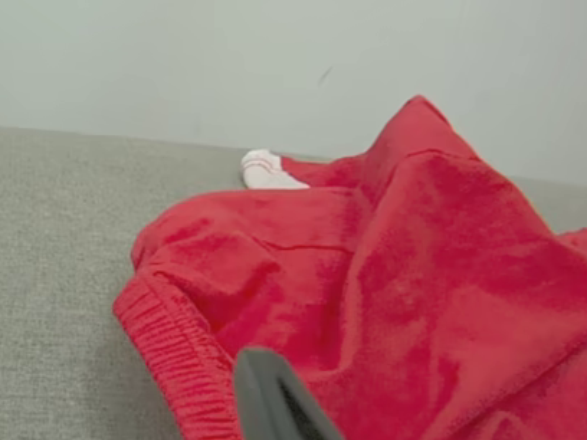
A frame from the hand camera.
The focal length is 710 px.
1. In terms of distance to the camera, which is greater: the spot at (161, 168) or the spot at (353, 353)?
the spot at (161, 168)
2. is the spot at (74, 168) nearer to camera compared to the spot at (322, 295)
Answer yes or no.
no
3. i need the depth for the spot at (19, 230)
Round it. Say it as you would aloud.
thirty centimetres
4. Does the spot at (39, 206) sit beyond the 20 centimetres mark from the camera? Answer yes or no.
yes
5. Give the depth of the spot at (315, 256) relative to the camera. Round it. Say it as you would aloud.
twenty-five centimetres
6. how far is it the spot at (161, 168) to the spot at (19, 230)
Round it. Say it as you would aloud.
twelve centimetres
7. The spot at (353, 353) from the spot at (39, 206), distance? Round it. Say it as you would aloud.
eighteen centimetres
